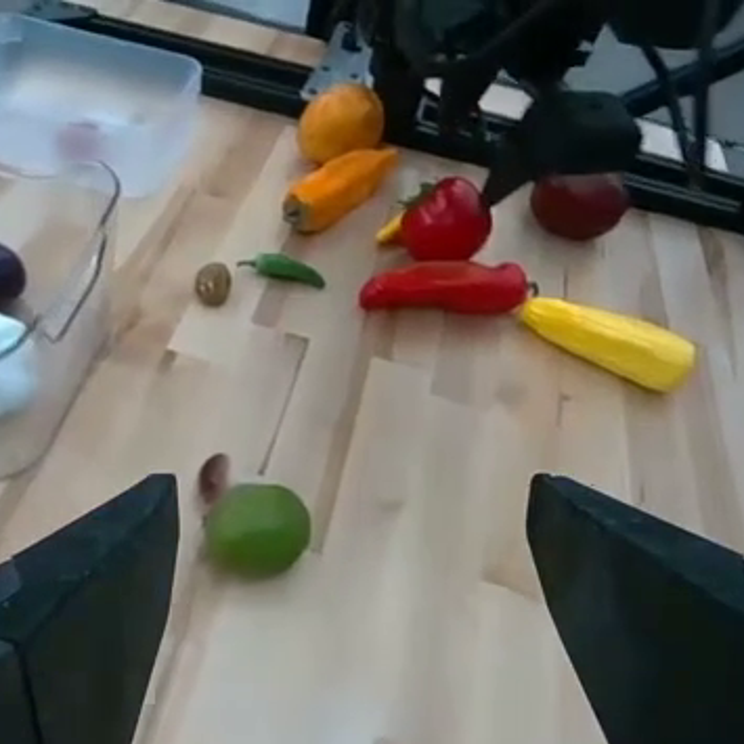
Would the fruit located at [342, 114] make it through a 4.9 inches-wide passage? (Y/N)
=> Y
Could you tell me the width of the green lime located at [258, 522]? Roughly is fine.
=> approximately 2 inches
Tell me the distance from the viewpoint to the green lime located at [258, 522]. Roughly is fine.
=> approximately 13 inches
